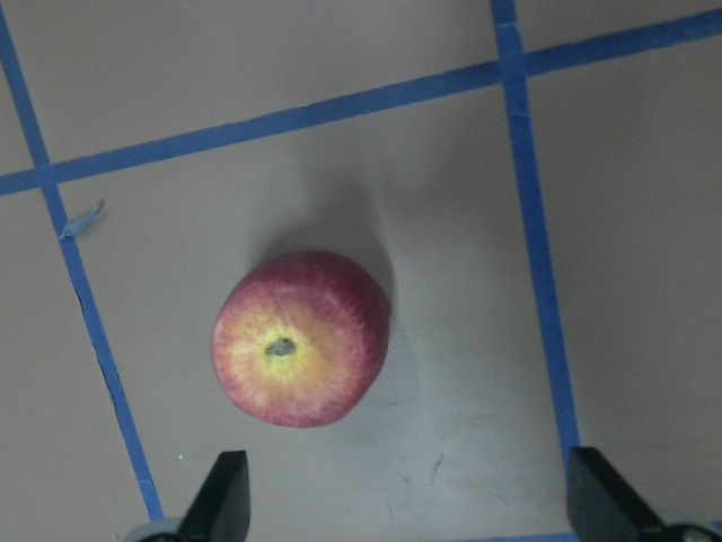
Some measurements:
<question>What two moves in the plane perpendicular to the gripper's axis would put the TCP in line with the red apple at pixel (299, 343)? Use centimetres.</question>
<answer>The alignment correction needed for the red apple at pixel (299, 343) in the tool frame is 3.8 centimetres to the left and 2.5 centimetres up.</answer>
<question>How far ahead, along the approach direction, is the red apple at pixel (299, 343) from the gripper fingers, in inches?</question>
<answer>The forward offset of the red apple at pixel (299, 343) from the gripper's fingertips along the gripper's axis is 1.8 inches.</answer>
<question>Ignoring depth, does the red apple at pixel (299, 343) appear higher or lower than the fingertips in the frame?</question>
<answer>The red apple at pixel (299, 343) is higher in the frame.</answer>
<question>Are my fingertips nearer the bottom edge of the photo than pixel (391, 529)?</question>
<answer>No.</answer>
